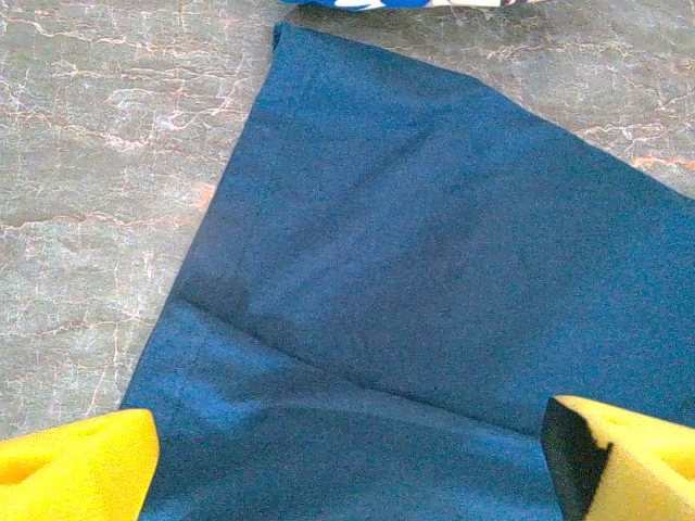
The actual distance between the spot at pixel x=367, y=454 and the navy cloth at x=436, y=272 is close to 4.7 inches.
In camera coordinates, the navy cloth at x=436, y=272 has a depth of 11.0 inches.
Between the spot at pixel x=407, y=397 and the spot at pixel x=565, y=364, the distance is 4.5 inches.
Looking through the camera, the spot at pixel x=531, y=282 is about 11.6 inches away.
